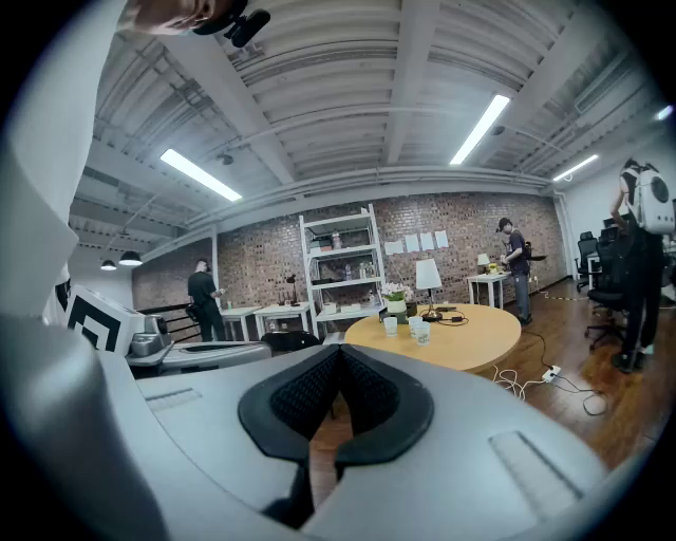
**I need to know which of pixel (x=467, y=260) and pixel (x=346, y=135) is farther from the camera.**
Pixel (x=467, y=260).

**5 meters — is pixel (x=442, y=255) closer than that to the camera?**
Yes.

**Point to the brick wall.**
(x=453, y=226)

